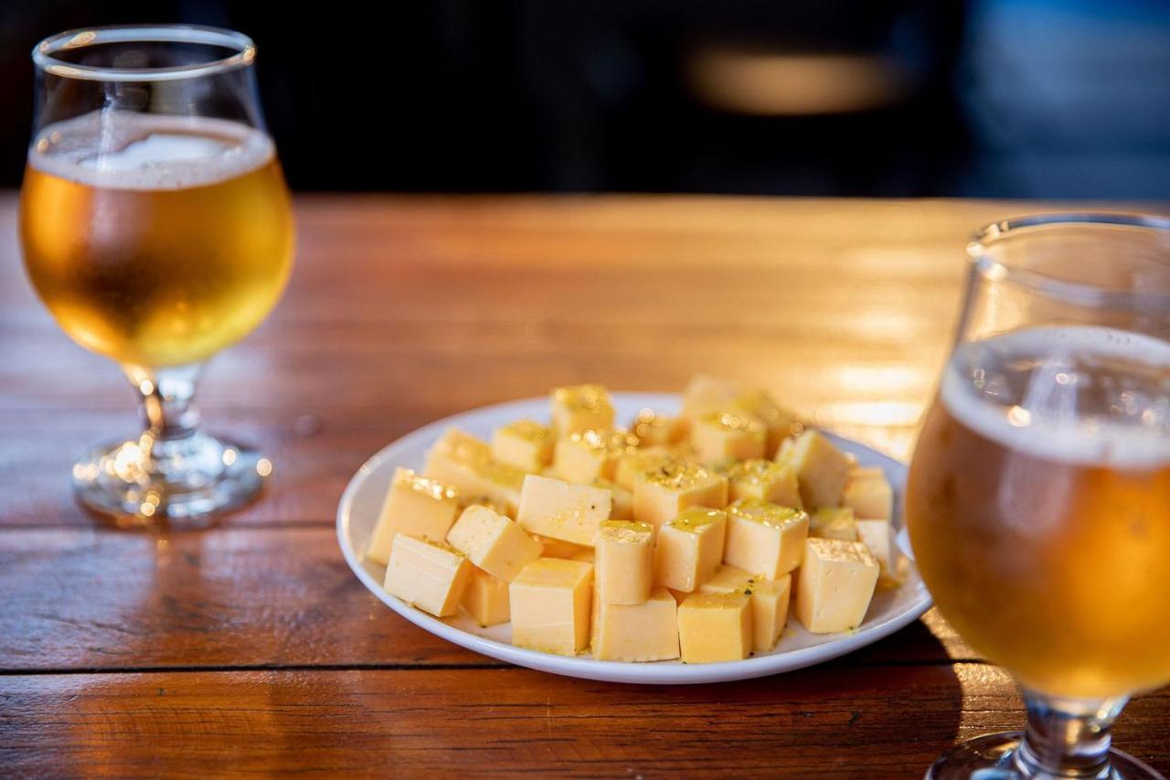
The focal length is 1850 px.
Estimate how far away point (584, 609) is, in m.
0.582
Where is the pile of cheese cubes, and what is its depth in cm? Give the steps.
Location: (643, 529)
Edge pixels: (377, 529), (892, 529)
Size in pixels = 892 - 377 = 515 px
Actual size ≈ 16.7 cm
Depth = focal length × actual size / size in pixels = 1850 × 16.7 / 515 = 60.0 cm
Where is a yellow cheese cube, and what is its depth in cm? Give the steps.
Location: (834, 586)
Edge pixels: (819, 633), (848, 542)
Size in pixels = √((848 - 819)² + (633 - 542)²) = 96 px
Actual size ≈ 3.0 cm
Depth = focal length × actual size / size in pixels = 1850 × 3.0 / 96 = 57.8 cm
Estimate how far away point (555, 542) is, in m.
0.610
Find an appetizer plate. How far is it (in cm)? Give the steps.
Location: (590, 668)
Edge pixels: (337, 514), (918, 617)
Size in pixels = √((918 - 337)² + (617 - 514)²) = 590 px
Actual size ≈ 19.1 cm
Depth = focal length × actual size / size in pixels = 1850 × 19.1 / 590 = 59.9 cm
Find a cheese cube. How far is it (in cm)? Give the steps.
Location: (413, 512)
Edge pixels: (366, 550), (447, 486)
Size in pixels = √((447 - 366)² + (550 - 486)²) = 103 px
Actual size ≈ 3.4 cm
Depth = focal length × actual size / size in pixels = 1850 × 3.4 / 103 = 61.1 cm
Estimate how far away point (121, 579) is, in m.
0.644
